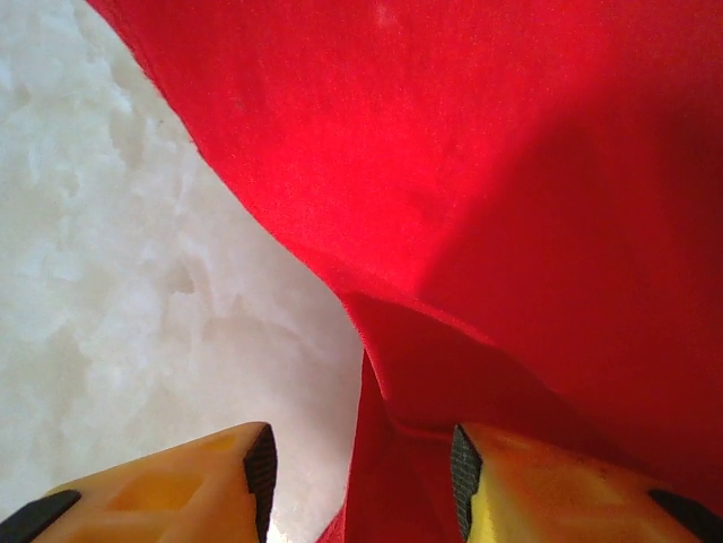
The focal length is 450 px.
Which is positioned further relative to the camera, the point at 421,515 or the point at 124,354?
the point at 124,354

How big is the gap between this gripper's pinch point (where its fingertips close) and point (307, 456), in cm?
4.6

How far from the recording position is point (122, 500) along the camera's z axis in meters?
0.07

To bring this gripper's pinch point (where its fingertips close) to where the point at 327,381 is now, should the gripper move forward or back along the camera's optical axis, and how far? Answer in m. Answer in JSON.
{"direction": "forward", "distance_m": 0.042}

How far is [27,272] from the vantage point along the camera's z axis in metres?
0.17

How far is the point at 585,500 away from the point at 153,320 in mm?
139

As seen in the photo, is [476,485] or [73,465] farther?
[73,465]

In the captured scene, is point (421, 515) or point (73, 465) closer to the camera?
point (421, 515)

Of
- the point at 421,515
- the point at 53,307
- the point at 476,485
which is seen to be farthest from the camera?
the point at 53,307

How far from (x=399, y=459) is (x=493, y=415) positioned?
2.9 cm

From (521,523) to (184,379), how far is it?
119mm

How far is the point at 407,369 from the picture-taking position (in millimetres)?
117

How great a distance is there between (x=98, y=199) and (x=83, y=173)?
0.01 metres

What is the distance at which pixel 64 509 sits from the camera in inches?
2.36

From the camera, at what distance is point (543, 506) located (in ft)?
0.20

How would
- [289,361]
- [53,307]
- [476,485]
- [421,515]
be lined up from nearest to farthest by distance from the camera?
[476,485] → [421,515] → [289,361] → [53,307]

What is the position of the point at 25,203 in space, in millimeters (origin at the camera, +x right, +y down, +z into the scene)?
(-136, -30, 178)

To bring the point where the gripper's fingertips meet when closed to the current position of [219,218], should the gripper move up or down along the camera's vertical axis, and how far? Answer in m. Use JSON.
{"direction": "up", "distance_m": 0.055}

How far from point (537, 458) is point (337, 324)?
0.08 meters

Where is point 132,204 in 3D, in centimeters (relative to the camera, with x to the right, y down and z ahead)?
(-8.6, -2.7, 16.5)

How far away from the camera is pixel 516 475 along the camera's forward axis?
6.8cm

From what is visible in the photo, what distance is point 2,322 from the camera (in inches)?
6.65

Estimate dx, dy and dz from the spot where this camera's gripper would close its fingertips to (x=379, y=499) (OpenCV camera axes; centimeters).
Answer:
(0.4, 2.5, 2.6)

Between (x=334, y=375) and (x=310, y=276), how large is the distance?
3.2 centimetres

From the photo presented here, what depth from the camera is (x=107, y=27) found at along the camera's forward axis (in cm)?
18.6

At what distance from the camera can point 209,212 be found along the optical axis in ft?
0.51

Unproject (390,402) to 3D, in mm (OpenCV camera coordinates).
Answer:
(8, 34, 119)
